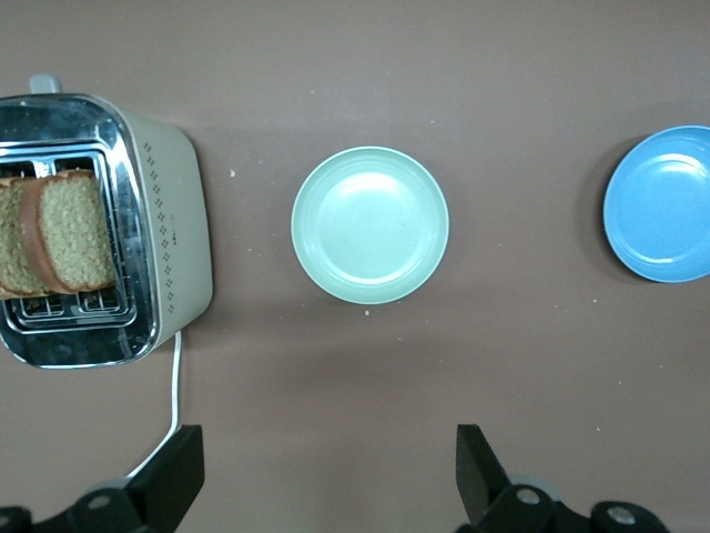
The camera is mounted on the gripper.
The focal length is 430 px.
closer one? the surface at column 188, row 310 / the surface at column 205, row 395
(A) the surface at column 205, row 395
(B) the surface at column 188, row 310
B
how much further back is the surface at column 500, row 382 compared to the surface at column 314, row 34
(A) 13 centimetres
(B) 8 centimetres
B
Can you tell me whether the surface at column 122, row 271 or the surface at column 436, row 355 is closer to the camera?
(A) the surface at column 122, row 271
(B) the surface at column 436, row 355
A
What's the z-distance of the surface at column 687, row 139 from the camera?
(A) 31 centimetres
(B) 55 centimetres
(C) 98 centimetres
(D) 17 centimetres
B
